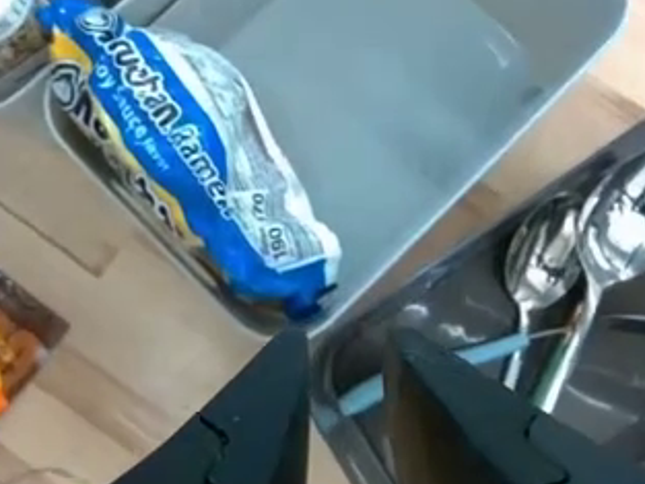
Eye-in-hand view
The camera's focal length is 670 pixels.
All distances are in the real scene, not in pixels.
How far is the spot at pixel x=536, y=256 from the spot at pixel x=134, y=64? Reply in plain English.
The spot at pixel x=536, y=256 and the spot at pixel x=134, y=64 are 186 mm apart.
Which of the spot at pixel x=219, y=233 or the spot at pixel x=481, y=77 is the shorter distance from the camera? Reply in plain English.
In the depth comparison of the spot at pixel x=219, y=233 and the spot at pixel x=481, y=77, the closer one is the spot at pixel x=219, y=233.
Seen from the camera, which is farther off, the spot at pixel x=134, y=64 or the spot at pixel x=598, y=124? Reply in plain English.
Comparing how far the spot at pixel x=134, y=64 and the spot at pixel x=598, y=124 are from the camera, the farther is the spot at pixel x=598, y=124.
How much is the distance from the spot at pixel x=481, y=77 to the spot at pixel x=598, y=124? Reply in plain English.
The distance of the spot at pixel x=481, y=77 from the spot at pixel x=598, y=124 is about 61 mm.
